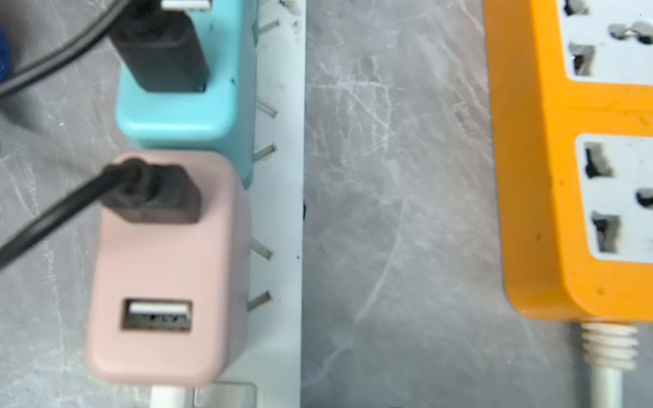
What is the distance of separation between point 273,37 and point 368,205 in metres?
0.06

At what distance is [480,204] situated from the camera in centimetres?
16.2

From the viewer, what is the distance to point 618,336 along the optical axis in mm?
141

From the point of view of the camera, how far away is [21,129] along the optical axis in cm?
15.0

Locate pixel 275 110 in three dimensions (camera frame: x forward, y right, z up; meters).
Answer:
(0.135, -0.017, 0.028)

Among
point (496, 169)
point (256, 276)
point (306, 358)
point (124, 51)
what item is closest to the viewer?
point (124, 51)

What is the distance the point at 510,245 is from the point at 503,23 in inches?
2.89

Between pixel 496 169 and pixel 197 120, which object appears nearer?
pixel 197 120

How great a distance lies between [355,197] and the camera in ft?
0.52

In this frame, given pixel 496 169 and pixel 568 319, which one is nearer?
pixel 568 319

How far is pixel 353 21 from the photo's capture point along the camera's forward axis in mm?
174

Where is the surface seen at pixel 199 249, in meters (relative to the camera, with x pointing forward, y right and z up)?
(0.078, -0.024, -0.008)

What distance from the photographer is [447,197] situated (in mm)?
162

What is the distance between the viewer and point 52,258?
0.14m

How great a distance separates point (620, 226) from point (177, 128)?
120 millimetres

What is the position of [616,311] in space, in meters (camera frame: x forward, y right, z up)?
(0.126, 0.073, -0.025)

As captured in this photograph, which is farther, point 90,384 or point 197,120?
point 90,384

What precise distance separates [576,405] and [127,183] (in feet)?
0.49

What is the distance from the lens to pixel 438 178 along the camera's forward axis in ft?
0.53

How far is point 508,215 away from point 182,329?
0.385 ft

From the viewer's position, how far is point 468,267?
0.16 meters

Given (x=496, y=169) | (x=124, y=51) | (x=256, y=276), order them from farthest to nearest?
1. (x=496, y=169)
2. (x=256, y=276)
3. (x=124, y=51)

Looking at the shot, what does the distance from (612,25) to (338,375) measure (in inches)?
5.26
